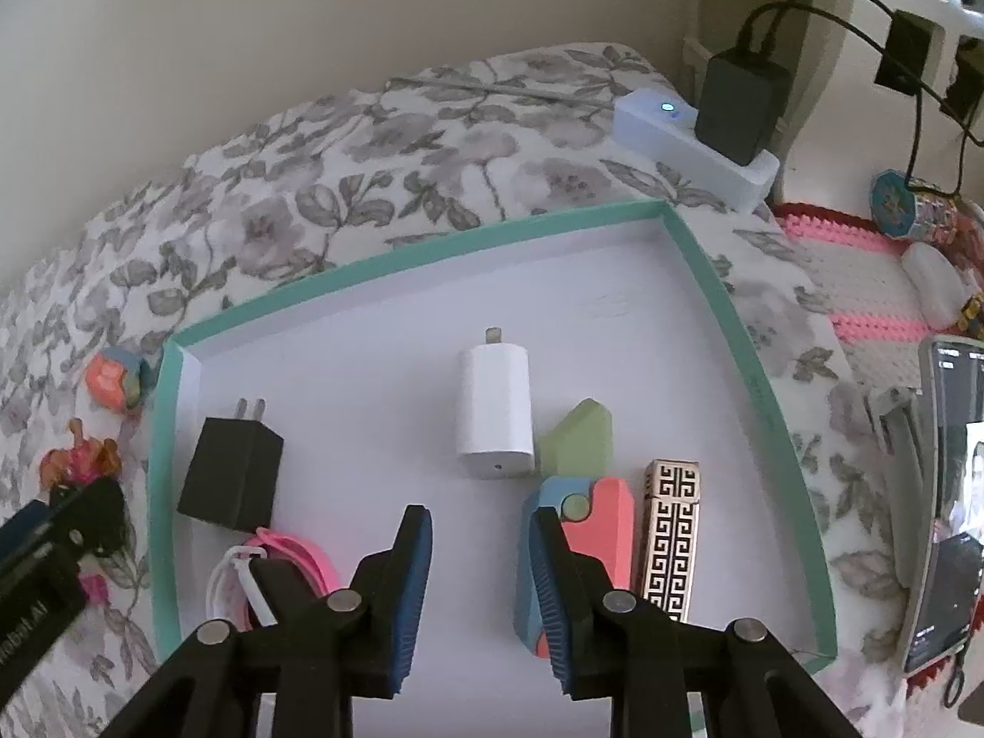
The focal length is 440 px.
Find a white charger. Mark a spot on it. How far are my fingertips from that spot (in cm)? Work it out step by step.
Where the fingertips would meet: at (479, 524), depth ~ 12.9 cm
White charger: at (494, 416), depth ~ 15.0 cm
Ahead = object depth - fingertip depth = 15.0 - 12.9 = 2.1 cm
Right of the fingertips ~ 0.5 cm
Down from the fingertips ~ -3.2 cm
Straight-line distance = sqrt(ahead**2 + right**2 + down**2) = sqrt(2.1**2 + 0.5**2 + (-3.2)**2) = 3.9 cm
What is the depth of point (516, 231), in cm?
20.6
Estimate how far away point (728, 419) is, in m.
0.177
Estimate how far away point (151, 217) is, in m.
0.329
